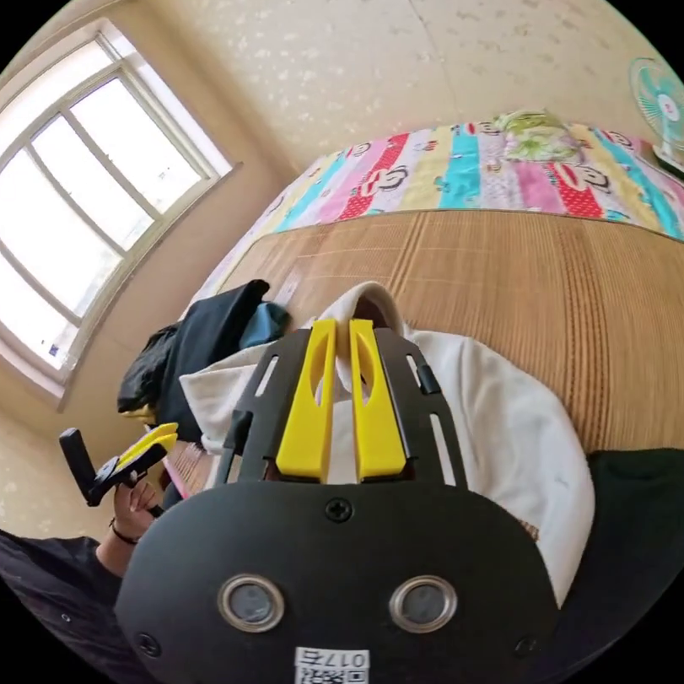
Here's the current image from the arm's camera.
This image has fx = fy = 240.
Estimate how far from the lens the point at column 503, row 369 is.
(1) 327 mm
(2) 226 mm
1
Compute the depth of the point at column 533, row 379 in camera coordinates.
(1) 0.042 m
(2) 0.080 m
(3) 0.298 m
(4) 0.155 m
3
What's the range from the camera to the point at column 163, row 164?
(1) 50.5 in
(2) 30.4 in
1
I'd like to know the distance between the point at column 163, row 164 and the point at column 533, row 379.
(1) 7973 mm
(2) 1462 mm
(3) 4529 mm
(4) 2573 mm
4
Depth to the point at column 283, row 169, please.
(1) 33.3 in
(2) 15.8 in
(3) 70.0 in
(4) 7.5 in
3
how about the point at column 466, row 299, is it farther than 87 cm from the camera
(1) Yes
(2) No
2
